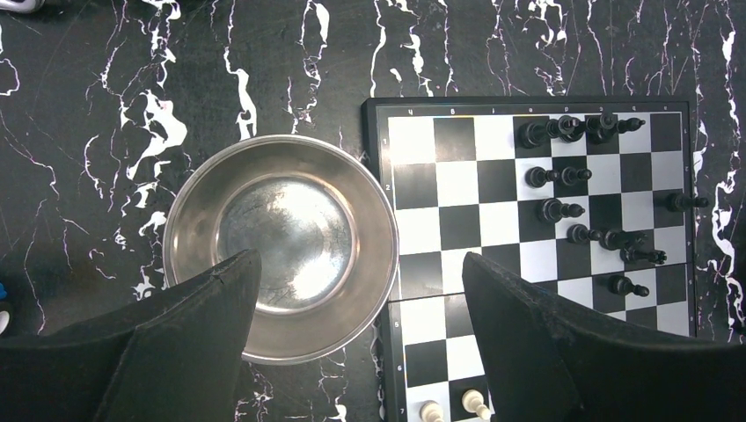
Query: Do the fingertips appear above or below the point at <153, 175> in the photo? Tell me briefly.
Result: The fingertips appear below the point at <153, 175> in the photo.
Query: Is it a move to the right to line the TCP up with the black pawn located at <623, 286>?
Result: yep
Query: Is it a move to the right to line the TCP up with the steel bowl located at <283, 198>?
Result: nope
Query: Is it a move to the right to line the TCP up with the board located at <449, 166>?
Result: yep
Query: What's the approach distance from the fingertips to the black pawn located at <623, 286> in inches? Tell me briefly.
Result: 2.6 inches from the fingertips.
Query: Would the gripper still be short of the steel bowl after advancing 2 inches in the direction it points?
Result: yep
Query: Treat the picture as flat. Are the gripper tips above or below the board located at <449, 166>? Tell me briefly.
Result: The gripper tips appear below the board located at <449, 166> in the picture.
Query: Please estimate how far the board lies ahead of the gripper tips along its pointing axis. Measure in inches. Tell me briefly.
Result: 4.7 inches.
